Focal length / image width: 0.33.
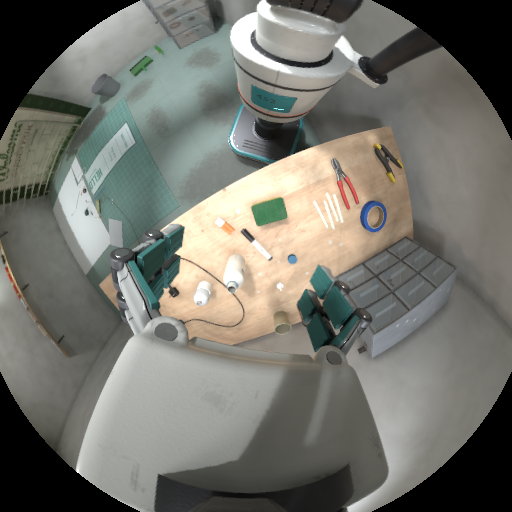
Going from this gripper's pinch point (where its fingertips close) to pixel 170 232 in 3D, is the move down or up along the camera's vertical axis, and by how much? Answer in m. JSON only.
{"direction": "up", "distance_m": 0.028}

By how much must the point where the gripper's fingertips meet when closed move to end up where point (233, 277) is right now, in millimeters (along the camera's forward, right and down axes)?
(293, -51, 45)

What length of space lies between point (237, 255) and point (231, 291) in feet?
0.475

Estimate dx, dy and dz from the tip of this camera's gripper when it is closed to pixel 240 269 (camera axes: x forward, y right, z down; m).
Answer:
(0.324, -0.035, 0.026)

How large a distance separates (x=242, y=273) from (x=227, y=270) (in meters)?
0.042

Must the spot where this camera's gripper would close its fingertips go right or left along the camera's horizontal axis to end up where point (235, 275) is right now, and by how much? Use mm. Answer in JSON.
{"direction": "left", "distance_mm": 46}

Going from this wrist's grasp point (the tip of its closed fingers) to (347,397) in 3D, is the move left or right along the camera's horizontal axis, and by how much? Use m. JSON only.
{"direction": "right", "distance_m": 0.038}

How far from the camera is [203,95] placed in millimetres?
904

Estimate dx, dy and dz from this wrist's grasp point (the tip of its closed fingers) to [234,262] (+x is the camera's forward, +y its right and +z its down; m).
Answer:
(0.348, -0.055, 0.007)

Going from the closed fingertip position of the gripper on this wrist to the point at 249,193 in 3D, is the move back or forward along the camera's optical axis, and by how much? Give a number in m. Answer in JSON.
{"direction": "forward", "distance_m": 0.325}

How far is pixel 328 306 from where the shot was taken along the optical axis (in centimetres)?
11.4

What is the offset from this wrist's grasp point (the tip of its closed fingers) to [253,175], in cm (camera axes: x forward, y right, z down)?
(30.3, 0.1, -24.4)

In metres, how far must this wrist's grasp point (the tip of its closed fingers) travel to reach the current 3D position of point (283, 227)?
0.396

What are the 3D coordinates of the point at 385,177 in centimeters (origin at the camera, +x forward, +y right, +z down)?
(43.7, 46.6, -28.3)

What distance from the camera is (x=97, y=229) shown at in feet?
4.407

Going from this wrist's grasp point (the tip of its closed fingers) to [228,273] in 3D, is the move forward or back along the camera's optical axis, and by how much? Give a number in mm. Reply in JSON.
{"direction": "forward", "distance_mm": 301}

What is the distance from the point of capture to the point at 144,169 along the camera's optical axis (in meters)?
1.147

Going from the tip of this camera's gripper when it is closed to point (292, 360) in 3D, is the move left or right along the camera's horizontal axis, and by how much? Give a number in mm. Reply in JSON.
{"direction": "right", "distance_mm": 21}

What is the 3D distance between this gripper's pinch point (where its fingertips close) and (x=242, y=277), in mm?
314

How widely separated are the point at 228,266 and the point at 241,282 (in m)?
0.065
